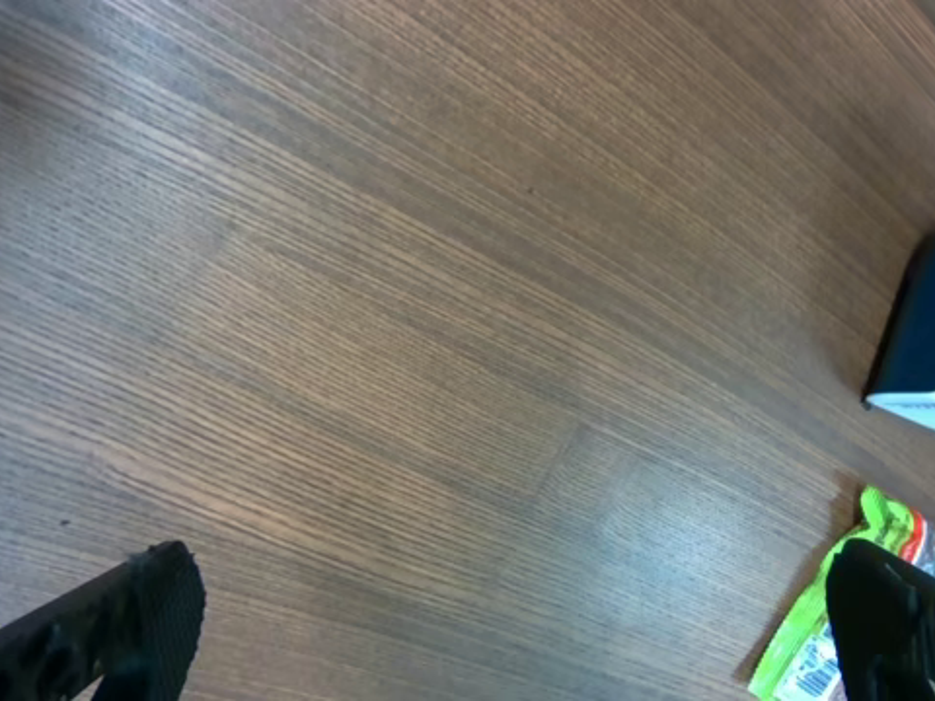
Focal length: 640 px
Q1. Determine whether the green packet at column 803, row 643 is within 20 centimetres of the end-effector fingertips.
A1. nope

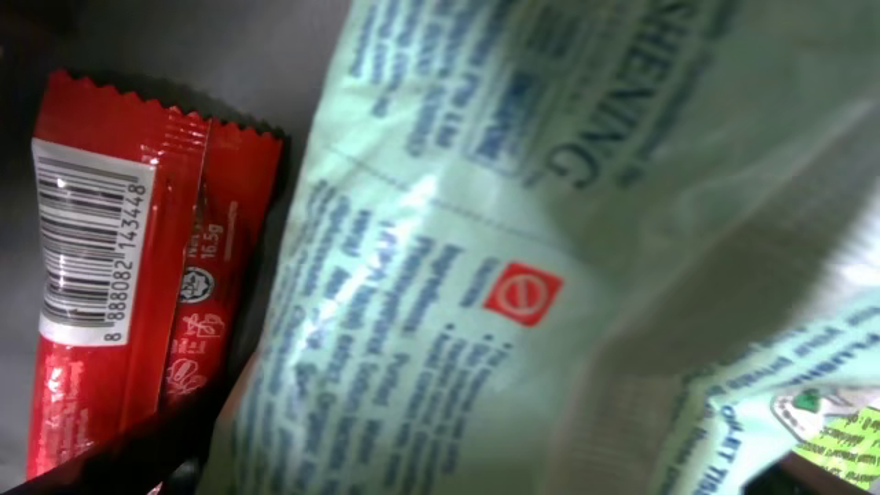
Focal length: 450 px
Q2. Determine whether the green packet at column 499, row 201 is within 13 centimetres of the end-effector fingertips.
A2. yep

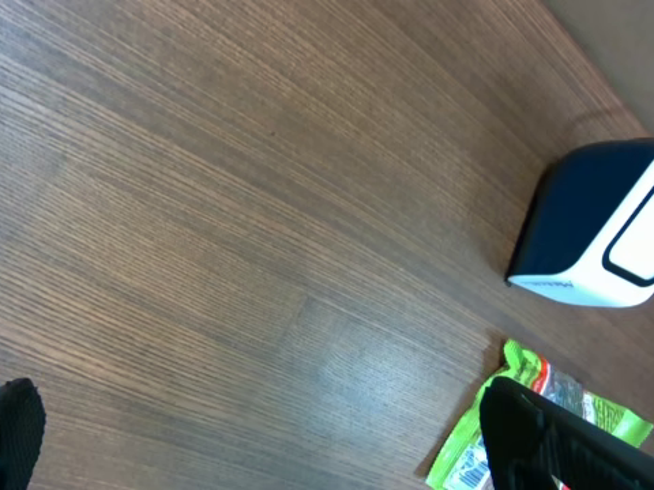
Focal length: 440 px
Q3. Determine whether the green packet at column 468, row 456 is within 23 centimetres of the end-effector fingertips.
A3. nope

